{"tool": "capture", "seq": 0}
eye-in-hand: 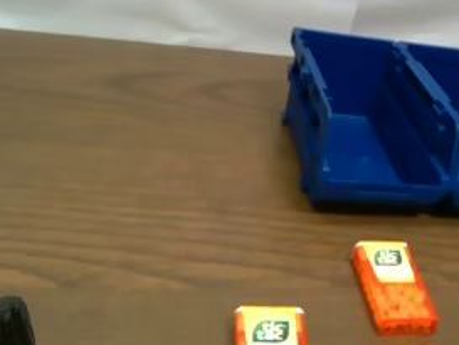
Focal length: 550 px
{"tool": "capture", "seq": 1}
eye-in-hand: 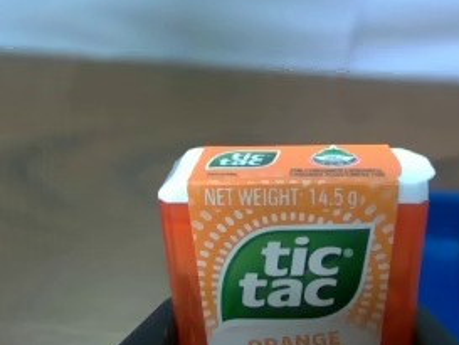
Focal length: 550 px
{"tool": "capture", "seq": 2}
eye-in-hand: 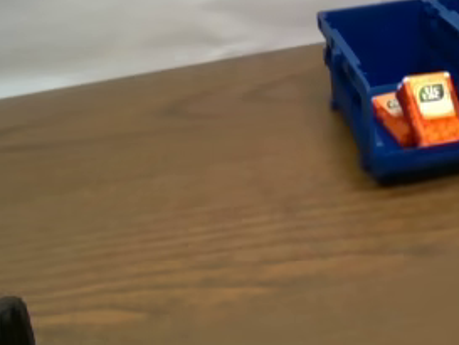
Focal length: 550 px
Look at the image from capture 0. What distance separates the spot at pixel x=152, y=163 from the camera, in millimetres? 429
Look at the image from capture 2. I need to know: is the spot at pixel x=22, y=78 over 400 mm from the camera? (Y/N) Y
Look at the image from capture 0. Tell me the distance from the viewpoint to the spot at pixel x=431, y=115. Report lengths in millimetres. 395
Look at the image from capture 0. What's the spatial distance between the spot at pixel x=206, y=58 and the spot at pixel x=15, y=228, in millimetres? 308
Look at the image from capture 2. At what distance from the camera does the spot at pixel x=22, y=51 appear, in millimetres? 601
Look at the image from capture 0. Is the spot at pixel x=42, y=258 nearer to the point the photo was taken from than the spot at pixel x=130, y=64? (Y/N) Y
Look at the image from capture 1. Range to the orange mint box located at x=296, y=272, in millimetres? 75
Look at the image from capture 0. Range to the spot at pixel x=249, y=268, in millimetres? 349
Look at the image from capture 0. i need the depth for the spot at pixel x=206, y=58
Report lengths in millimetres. 597
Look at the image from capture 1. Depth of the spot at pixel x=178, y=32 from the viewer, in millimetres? 417
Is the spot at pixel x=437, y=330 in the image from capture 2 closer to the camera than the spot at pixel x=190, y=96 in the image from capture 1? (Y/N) Y
